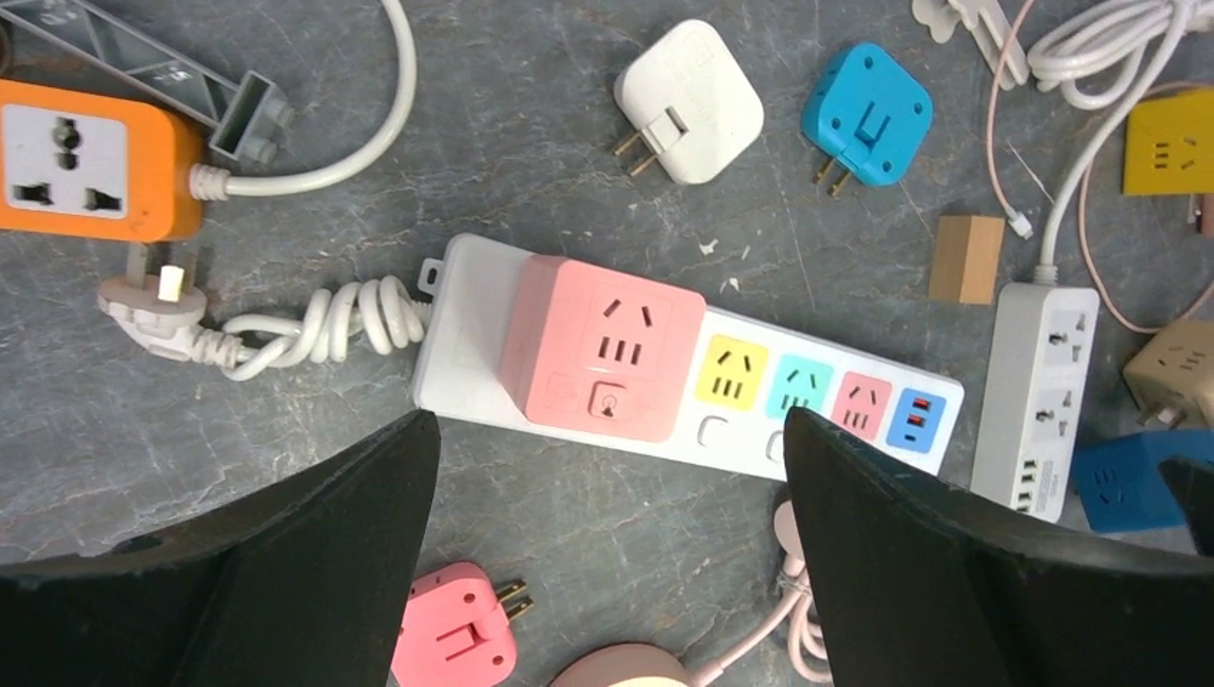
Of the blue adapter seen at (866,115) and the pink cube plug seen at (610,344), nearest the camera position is the pink cube plug.
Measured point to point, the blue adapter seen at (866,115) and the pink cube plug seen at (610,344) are 20.5 cm apart.
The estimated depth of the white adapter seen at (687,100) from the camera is 28.9 cm.
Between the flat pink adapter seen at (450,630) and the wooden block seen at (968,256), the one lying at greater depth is the wooden block.
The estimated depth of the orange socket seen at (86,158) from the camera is 21.0 cm.
